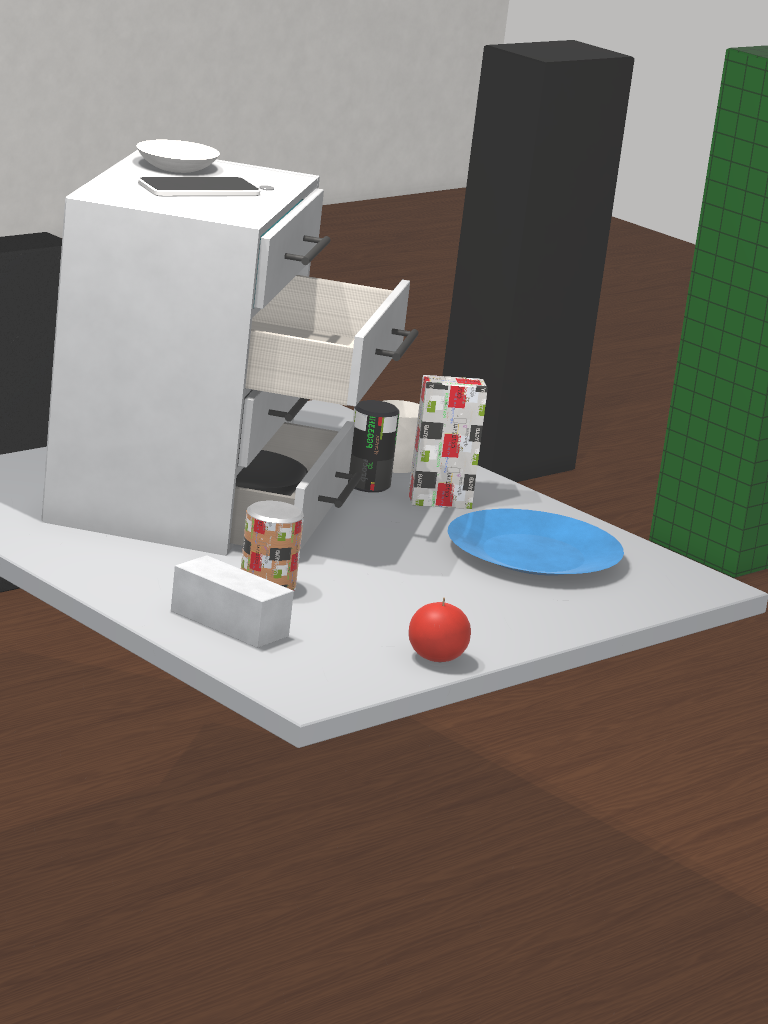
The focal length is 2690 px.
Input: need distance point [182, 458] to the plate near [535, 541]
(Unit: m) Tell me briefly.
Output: Best guess: 0.54 metres.
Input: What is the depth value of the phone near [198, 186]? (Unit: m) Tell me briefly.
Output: It's roughly 3.59 metres from the lens.
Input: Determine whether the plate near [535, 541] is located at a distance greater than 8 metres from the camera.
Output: no
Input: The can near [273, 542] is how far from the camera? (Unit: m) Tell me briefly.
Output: 3.44 metres.
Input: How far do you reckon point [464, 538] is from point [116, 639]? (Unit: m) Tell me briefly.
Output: It comes to 0.59 metres.
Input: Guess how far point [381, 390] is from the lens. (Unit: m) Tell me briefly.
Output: 6.85 metres from the camera.
